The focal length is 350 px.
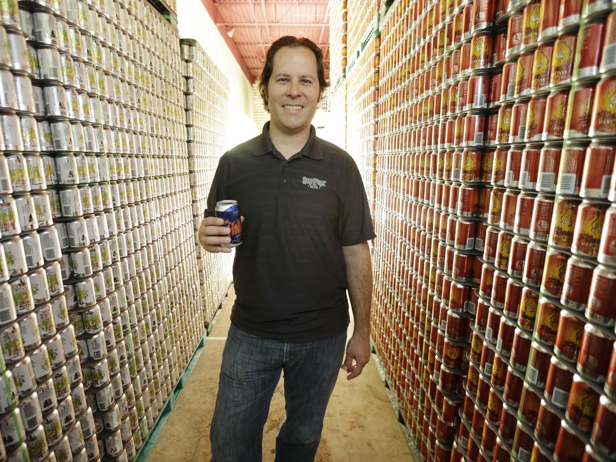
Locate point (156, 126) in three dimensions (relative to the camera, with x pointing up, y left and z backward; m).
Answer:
(0.71, 1.04, -2.37)

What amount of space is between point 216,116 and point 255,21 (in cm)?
643

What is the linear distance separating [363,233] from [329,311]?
0.35 m

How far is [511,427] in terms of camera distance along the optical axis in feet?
3.86

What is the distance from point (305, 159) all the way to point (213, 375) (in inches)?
88.4

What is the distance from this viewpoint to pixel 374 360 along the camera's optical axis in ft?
10.5

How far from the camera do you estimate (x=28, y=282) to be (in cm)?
117

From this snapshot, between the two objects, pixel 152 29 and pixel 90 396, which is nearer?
pixel 90 396

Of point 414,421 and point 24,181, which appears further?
point 414,421

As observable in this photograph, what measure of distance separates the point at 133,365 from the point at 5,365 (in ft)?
3.07

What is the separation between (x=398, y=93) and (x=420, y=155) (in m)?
0.64

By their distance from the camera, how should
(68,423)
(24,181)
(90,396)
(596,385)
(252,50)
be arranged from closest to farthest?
1. (596,385)
2. (24,181)
3. (68,423)
4. (90,396)
5. (252,50)

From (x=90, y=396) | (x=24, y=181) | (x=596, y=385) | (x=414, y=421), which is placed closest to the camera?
(x=596, y=385)

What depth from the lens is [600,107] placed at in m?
0.84

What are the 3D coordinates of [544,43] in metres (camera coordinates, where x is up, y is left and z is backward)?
(0.54, -0.68, -1.05)

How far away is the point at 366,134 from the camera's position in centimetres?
347

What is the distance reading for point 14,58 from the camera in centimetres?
114

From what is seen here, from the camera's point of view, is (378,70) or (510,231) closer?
(510,231)

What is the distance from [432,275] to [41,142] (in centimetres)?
188

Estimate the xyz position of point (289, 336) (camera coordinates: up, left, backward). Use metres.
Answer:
(-0.41, 0.07, -1.35)

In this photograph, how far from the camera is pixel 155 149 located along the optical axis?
2361 millimetres

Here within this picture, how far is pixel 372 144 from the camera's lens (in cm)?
323

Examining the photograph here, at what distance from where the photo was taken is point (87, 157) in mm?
1589
